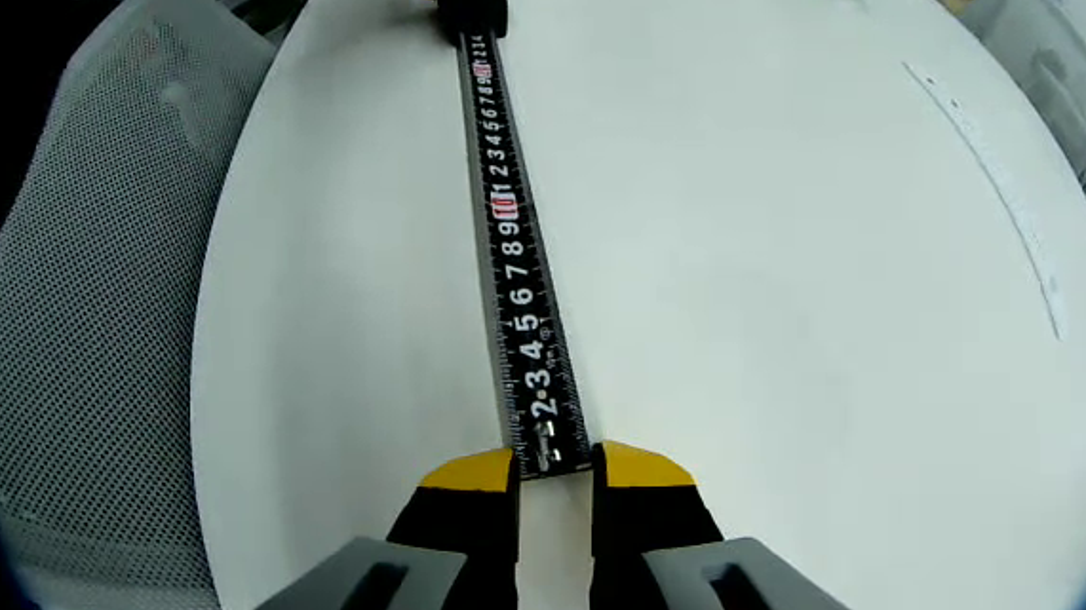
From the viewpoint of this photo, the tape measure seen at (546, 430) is 4.6 inches away.
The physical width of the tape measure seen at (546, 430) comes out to 1.0 inches.
